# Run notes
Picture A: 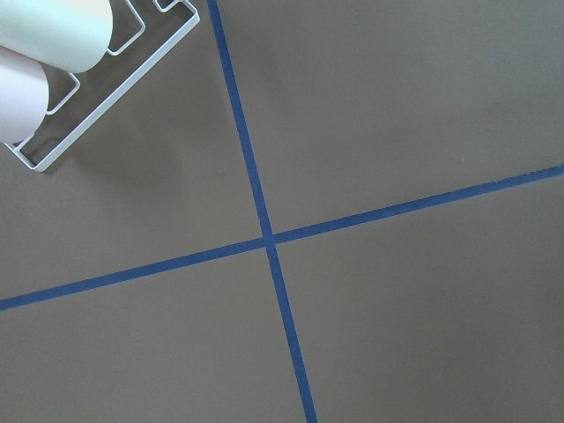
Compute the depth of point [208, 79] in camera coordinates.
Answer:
0.414 meters
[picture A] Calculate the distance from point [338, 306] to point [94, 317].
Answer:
0.236 meters
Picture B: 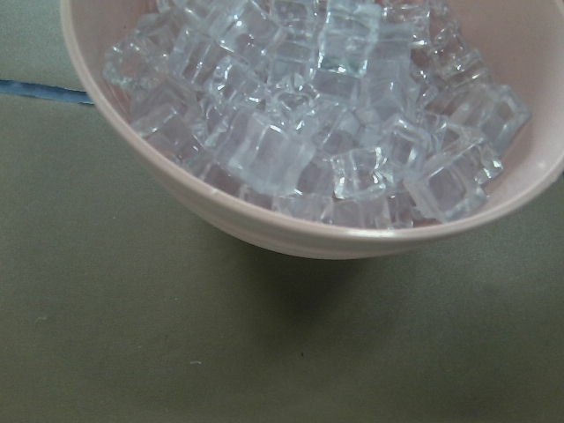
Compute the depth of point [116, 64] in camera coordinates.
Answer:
0.157 meters
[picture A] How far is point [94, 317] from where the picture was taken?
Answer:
0.395 meters
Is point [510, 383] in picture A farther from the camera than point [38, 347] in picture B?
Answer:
yes
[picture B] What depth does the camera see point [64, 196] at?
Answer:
0.212 meters
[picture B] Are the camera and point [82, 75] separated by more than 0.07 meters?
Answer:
yes
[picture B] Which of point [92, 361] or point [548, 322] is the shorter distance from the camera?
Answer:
point [92, 361]
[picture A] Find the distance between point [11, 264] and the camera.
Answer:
0.398 meters
